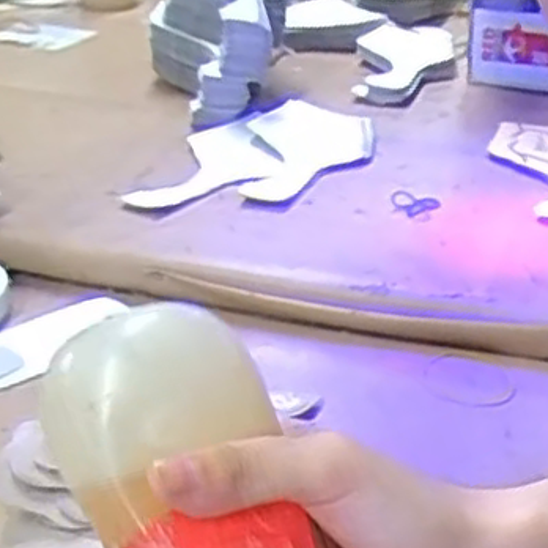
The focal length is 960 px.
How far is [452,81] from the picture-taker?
90.1 cm

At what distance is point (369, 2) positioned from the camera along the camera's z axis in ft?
3.563

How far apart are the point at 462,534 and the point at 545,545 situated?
33 mm

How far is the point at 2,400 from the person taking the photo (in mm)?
526

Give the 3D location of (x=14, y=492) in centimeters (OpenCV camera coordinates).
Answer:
(-11.1, 9.5, 41.9)

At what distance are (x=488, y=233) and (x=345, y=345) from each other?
126 millimetres

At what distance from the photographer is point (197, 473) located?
271 mm

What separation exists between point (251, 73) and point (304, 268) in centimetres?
24.8

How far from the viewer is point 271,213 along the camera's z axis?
2.120ft

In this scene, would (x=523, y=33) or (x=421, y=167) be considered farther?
(x=523, y=33)

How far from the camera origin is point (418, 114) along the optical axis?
83.0 cm

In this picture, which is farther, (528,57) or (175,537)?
(528,57)

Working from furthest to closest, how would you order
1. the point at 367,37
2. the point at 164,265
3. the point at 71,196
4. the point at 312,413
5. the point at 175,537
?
the point at 367,37
the point at 71,196
the point at 164,265
the point at 312,413
the point at 175,537

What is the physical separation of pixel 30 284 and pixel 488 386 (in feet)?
0.975

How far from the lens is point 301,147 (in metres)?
0.746

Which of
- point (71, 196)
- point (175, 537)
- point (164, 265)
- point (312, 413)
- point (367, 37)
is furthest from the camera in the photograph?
point (367, 37)

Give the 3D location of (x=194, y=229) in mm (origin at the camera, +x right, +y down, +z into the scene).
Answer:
(-49, -27, 629)

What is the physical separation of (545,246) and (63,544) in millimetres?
342

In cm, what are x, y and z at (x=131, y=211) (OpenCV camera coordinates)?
(-9.1, -3.9, 65.3)

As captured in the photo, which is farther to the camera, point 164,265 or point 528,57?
point 528,57

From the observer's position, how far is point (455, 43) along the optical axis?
106.3cm

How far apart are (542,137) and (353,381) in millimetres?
321

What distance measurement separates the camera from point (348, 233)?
0.623 m
